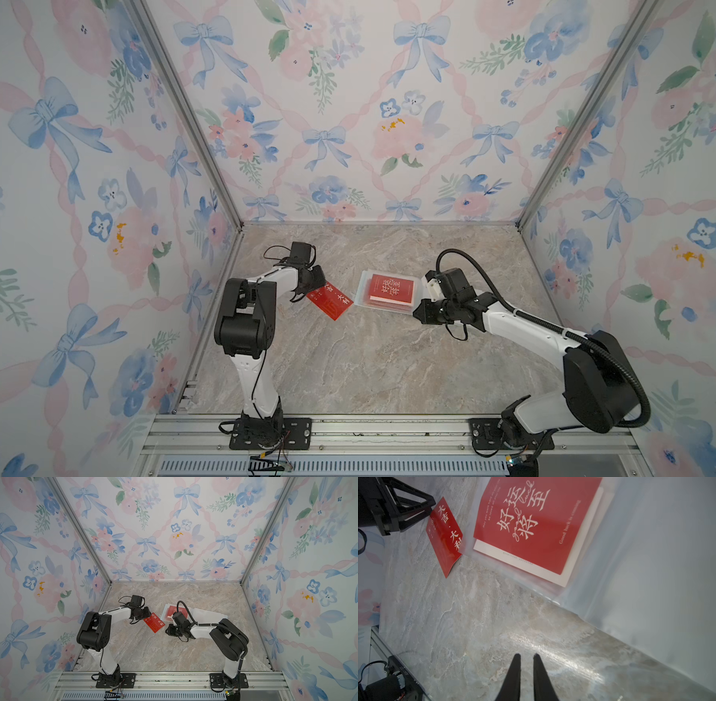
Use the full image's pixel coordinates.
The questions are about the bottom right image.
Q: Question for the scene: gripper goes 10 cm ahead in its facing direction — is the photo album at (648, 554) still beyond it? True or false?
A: False.
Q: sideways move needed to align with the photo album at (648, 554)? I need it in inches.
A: I'd say 4.2 in right.
